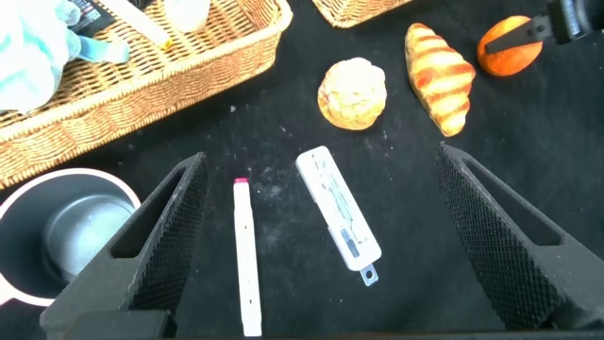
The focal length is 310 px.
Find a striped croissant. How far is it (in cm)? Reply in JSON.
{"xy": [441, 74], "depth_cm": 36.3}
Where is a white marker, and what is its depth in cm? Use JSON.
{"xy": [243, 217], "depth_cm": 27.2}
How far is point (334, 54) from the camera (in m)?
0.378
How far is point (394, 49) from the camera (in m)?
0.410
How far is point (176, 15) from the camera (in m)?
0.300
